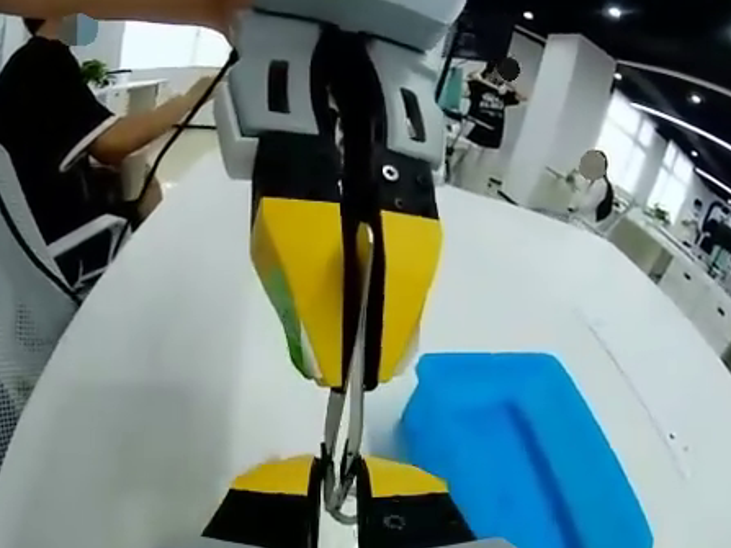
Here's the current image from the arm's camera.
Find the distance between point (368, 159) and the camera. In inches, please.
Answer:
4.0 inches.
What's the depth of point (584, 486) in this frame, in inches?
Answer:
6.4 inches.
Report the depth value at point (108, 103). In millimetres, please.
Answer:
2163 millimetres.
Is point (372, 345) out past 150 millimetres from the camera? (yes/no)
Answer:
No.
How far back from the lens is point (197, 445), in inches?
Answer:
6.3 inches.
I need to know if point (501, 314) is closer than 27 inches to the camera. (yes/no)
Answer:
Yes.
